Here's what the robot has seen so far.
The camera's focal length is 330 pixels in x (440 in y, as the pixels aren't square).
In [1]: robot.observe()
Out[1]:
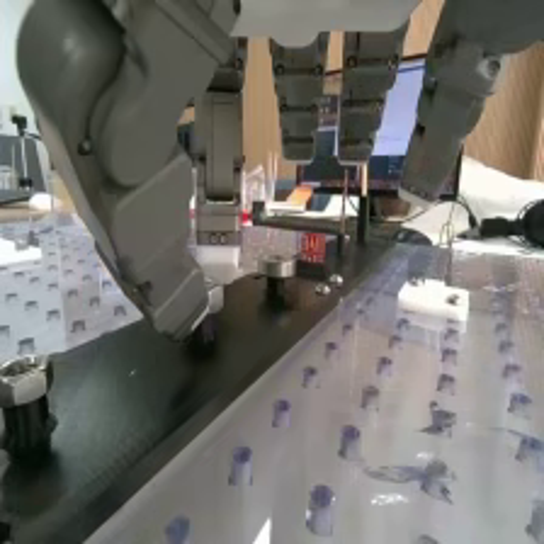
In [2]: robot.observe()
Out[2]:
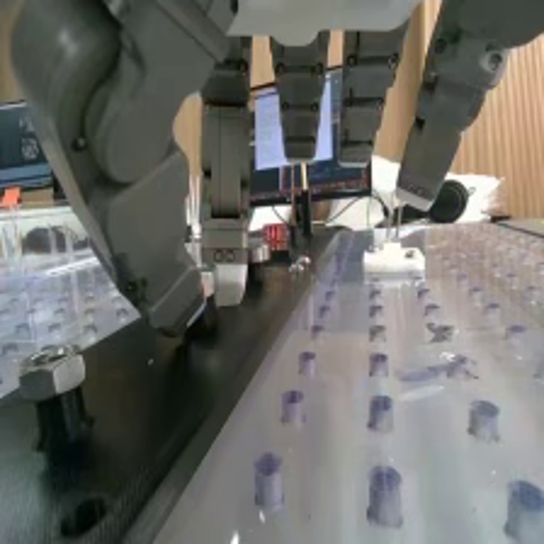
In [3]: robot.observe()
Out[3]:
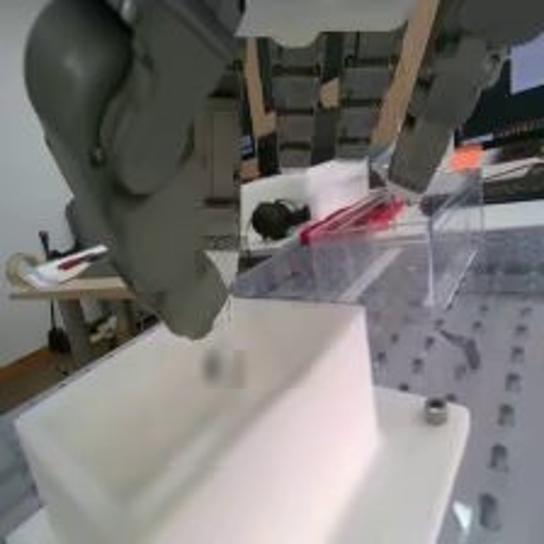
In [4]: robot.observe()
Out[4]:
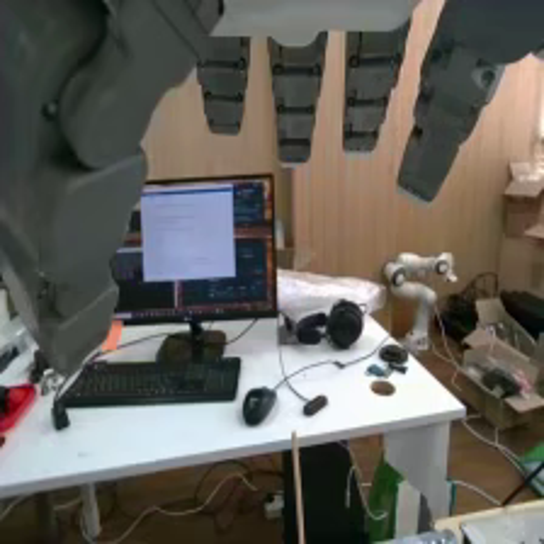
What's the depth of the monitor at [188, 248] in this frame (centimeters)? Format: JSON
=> {"answer_cm": 98.4}
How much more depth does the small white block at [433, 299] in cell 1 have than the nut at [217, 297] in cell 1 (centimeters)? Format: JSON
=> {"answer_cm": 5.4}
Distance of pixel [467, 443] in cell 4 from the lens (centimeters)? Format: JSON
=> {"answer_cm": 179.0}
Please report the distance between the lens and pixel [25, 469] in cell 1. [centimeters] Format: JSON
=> {"answer_cm": 8.0}
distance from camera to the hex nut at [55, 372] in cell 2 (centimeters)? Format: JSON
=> {"answer_cm": 7.3}
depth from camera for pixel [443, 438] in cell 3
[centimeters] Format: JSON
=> {"answer_cm": 14.8}
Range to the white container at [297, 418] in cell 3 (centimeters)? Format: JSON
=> {"answer_cm": 11.5}
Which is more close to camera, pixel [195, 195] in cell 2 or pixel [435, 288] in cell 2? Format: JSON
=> {"answer": "pixel [435, 288] in cell 2"}
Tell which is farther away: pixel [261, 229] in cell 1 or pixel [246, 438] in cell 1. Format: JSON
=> {"answer": "pixel [261, 229] in cell 1"}
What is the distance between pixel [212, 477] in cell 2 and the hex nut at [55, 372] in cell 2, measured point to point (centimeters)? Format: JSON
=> {"answer_cm": 3.9}
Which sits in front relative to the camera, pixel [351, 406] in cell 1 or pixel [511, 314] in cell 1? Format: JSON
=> {"answer": "pixel [351, 406] in cell 1"}
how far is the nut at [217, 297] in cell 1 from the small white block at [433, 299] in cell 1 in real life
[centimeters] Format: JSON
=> {"answer_cm": 13.2}
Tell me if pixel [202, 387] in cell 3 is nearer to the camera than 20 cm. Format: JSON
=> {"answer": true}
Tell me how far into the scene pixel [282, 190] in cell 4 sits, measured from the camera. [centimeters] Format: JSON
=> {"answer_cm": 270.0}
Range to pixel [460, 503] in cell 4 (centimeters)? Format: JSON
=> {"answer_cm": 147.7}
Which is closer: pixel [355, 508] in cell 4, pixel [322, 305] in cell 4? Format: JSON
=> {"answer": "pixel [355, 508] in cell 4"}
